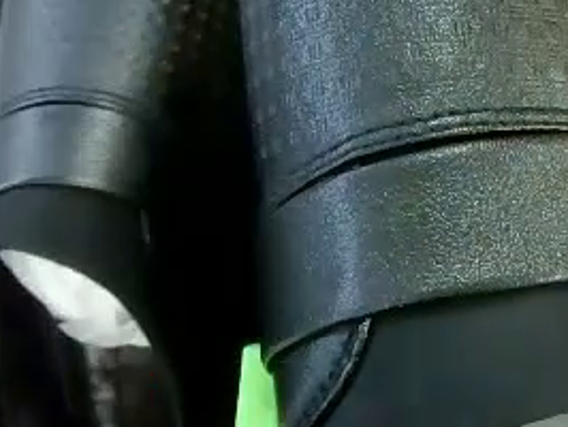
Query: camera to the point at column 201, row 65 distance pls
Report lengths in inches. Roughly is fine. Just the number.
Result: 8
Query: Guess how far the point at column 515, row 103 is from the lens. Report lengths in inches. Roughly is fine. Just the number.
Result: 4
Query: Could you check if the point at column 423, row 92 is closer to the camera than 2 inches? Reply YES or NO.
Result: NO
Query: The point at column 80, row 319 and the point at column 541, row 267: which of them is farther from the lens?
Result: point at column 80, row 319
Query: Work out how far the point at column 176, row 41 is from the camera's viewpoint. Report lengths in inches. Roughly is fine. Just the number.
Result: 7
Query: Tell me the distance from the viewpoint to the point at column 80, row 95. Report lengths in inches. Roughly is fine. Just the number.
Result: 7
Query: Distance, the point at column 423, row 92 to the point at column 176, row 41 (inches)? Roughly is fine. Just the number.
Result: 4
